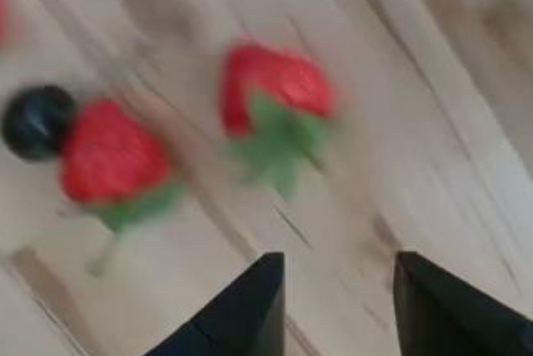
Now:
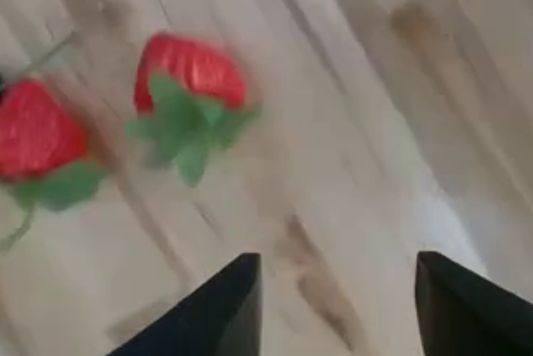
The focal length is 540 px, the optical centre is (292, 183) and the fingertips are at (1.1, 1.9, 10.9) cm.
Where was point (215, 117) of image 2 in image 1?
[314, 130]
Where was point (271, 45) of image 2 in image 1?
[352, 43]
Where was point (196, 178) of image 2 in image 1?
[290, 193]
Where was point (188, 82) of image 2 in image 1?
[285, 97]
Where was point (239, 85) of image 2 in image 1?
[326, 90]
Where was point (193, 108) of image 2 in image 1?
[292, 124]
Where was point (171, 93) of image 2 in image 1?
[271, 111]
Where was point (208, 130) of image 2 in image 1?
[303, 142]
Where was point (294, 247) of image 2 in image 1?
[382, 246]
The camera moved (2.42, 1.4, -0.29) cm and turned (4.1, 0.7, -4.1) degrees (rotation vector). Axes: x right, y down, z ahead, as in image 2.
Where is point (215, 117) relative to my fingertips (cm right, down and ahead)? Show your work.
Match in image 1: (314, 130)
Lens distortion: small
Corrected for the turn = (314, 130) rotated by (-4.1, -0.7, 4.1) degrees = (310, 170)
Parallax in x = 310 - 215 = 95 px
Pixels from centre = 310 - 292 = 18 px
Depth = (focal length · move right - pixels from centre · move ahead) / parallax = (540 · 2.42 - 18 · (-0.29)) / 95 = (1306.8 - (-5.22)) / 95 = 1312.02 / 95 = 13.8 cm
Right of the camera = (x - centre x) · depth / focal length = (215 - 292) · 13.8 / 540 = -2.0 cm
Down from the camera = (y - centre y) · depth / focal length = (117 - 183) · 13.8 / 540 = -1.7 cm
Offset = (right, down, depth) - fingertips = (-2.0, -1.7, 13.8) - (1.1, 1.9, 10.9) = (-3.1, -3.6, 2.9) cm
Between the fingers? no
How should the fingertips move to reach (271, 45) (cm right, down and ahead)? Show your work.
Match in image 1: (352, 43)
Lens distortion: small
Corrected for the turn = (352, 43) rotated by (-4.1, -0.7, 4.1) degrees = (353, 88)
Parallax in x = 353 - 271 = 82 px
Pixels from centre = 353 - 292 = 61 px
Depth = (focal length · move right - pixels from centre · move ahead) / parallax = (540 · 2.42 - 61 · (-0.29)) / 82 = (1306.8 - (-17.69)) / 82 = 1324.49 / 82 = 16.2 cm
Right of the camera = (x - centre x) · depth / focal length = (271 - 292) · 16.2 / 540 = -0.6 cm
Down from the camera = (y - centre y) · depth / focal length = (45 - 183) · 16.2 / 540 = -4.1 cm
Offset = (right, down, depth) - fingertips = (-0.6, -4.1, 16.2) - (1.1, 1.9, 10.9) = (-1.7, -6.0, 5.3) cm
Between the fingers? no
